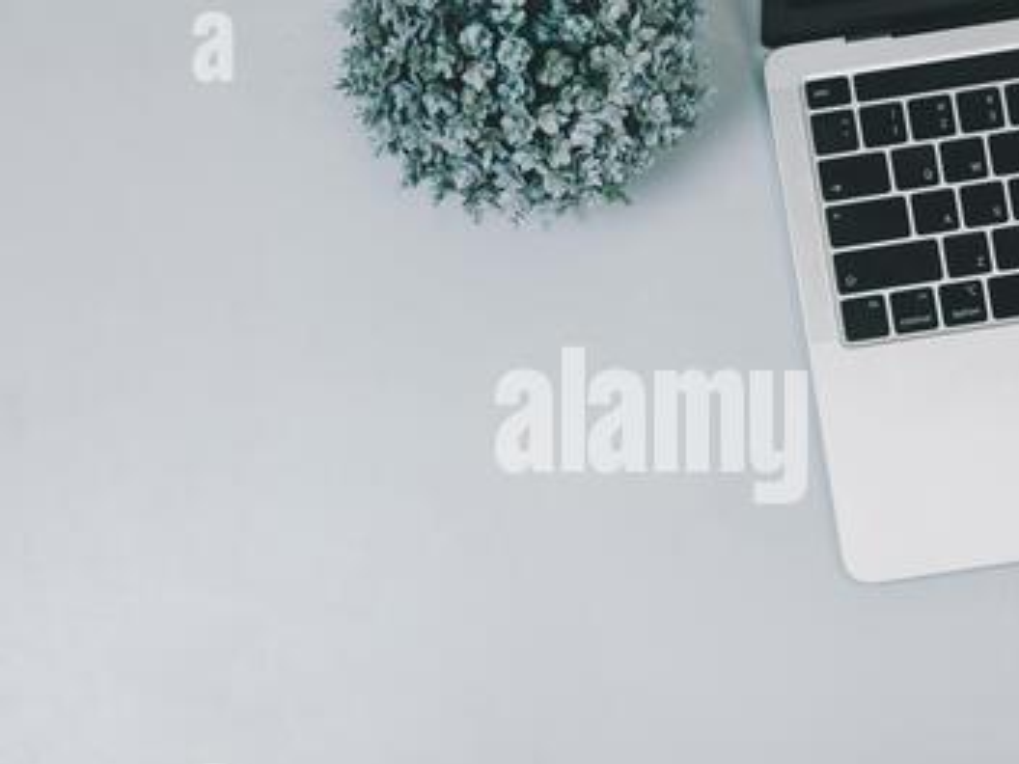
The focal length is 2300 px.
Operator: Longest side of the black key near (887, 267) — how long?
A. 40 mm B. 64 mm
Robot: A
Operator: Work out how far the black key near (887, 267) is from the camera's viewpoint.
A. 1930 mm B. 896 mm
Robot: B
